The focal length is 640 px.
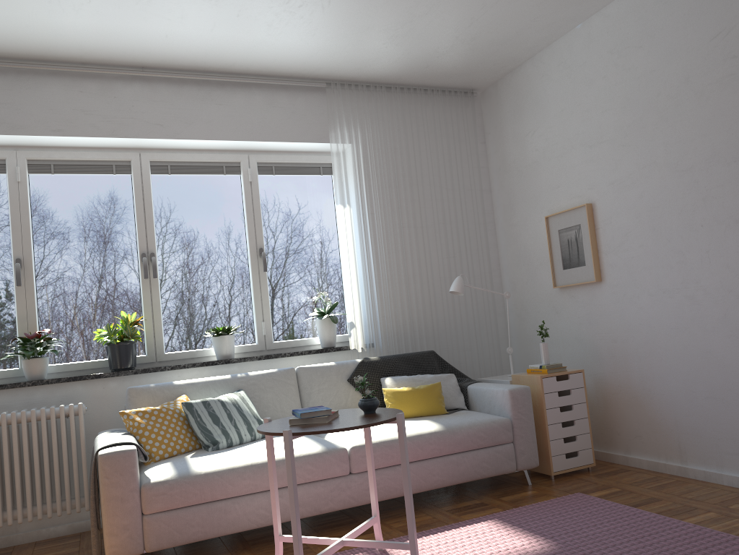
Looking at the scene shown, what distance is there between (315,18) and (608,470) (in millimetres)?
3315

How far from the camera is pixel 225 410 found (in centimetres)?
364

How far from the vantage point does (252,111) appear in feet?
15.0

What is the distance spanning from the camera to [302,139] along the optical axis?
4.69 m

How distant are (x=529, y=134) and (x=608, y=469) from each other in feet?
8.01

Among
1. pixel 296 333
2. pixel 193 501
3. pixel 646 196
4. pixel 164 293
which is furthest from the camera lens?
pixel 296 333

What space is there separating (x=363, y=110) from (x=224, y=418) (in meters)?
2.51

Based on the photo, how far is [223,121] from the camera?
4.47m

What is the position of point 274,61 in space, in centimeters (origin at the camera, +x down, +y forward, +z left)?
(-154, 434, 64)

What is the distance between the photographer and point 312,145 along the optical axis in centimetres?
479

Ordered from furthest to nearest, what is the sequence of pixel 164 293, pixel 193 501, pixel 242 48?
pixel 164 293 > pixel 242 48 > pixel 193 501

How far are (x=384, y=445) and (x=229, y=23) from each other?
2.59 meters

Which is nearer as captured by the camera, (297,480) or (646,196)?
(297,480)

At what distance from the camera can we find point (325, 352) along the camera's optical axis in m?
4.57

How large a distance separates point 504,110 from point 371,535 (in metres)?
3.39

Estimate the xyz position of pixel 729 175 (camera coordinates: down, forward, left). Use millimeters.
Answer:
(-592, 3345, -1885)

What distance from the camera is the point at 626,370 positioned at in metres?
4.09

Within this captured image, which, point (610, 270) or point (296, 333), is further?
point (296, 333)

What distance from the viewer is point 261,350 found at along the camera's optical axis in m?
4.64

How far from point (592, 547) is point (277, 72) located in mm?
3570

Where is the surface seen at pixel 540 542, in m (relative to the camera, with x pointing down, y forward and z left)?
(1.13, 2.86, -0.76)

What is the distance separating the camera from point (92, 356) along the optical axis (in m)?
4.23

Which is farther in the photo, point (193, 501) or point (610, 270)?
point (610, 270)
